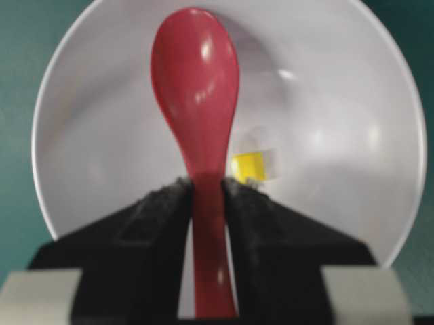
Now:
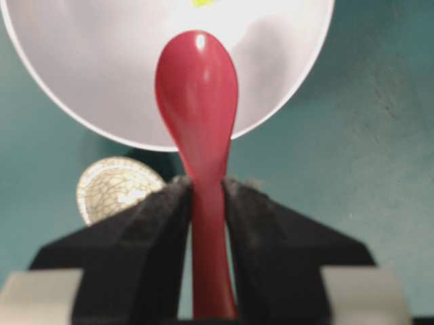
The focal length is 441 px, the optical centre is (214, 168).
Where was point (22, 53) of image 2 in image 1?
[50, 213]
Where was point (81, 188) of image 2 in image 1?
out of view
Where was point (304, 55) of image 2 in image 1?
hidden
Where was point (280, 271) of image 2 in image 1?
on the gripper
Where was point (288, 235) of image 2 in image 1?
on the gripper
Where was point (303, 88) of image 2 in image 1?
hidden
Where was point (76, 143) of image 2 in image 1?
hidden
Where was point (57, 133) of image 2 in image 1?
hidden
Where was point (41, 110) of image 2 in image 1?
hidden
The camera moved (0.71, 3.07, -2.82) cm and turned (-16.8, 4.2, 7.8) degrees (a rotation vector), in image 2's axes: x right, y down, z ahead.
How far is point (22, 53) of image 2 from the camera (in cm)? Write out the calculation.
Same point in image 1: (50, 213)
Lens distortion: small
Without the rotation = (50, 213) rotated by (16.8, -4.2, -7.8) degrees = (10, 107)
Disparity in y = 107 - 53 = 54 px
Pixels from centre = 107 - 168 = -61 px
Depth = (focal length * move down - pixels from centre * move ahead) / disparity = (441 * 3.07 - (-61) * (-2.82)) / 54 = (1353.87 - 172.02) / 54 = 1181.85 / 54 = 21.9 cm
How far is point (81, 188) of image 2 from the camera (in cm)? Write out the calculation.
Same point in image 1: out of view, so can't triangulate
Depth ~ 30.6 cm
